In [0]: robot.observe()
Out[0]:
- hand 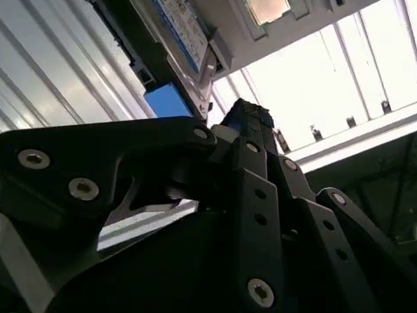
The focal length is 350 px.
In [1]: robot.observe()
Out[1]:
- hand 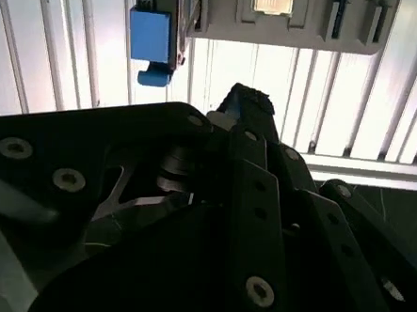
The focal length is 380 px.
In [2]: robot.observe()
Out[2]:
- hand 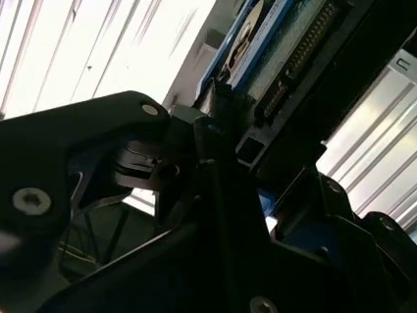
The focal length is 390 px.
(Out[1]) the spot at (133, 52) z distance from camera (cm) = 19.9
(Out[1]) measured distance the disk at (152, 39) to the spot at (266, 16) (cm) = 16.5
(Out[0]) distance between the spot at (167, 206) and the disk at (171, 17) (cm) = 16.9
